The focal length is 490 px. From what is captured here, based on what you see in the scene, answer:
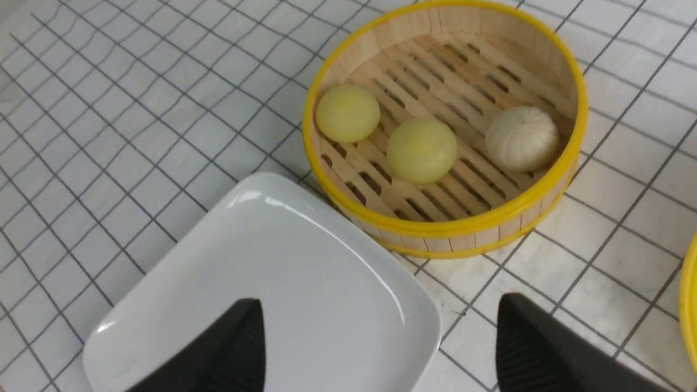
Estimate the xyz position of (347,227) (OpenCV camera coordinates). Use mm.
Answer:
(-11, 20, 424)

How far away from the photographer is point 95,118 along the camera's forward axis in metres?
0.604

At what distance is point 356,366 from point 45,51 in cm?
64.1

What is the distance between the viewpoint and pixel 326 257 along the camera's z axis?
16.87 inches

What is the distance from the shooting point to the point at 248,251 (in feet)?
1.493

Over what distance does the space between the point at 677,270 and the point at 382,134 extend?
0.836ft

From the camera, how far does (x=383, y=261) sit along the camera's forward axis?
1.316 feet

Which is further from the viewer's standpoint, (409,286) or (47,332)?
(47,332)

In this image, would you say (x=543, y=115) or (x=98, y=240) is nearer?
(x=543, y=115)

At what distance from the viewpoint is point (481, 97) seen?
445mm

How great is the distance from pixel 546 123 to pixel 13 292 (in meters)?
0.540

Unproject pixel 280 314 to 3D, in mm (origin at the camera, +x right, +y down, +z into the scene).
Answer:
(-67, 93, 421)

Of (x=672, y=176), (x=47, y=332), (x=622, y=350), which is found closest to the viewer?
(x=622, y=350)

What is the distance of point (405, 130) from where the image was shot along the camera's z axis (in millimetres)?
407

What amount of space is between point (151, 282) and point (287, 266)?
129 mm

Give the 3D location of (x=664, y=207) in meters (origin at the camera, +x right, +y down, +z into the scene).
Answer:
(0.238, 0.002, 0.387)

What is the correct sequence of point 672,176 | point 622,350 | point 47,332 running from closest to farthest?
point 622,350
point 672,176
point 47,332

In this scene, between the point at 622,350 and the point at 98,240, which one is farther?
the point at 98,240

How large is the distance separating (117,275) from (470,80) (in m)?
0.388

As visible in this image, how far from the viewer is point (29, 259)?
1.730ft

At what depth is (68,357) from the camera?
1.508ft

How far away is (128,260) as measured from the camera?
49.3 cm

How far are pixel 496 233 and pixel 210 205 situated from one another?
28.6 centimetres
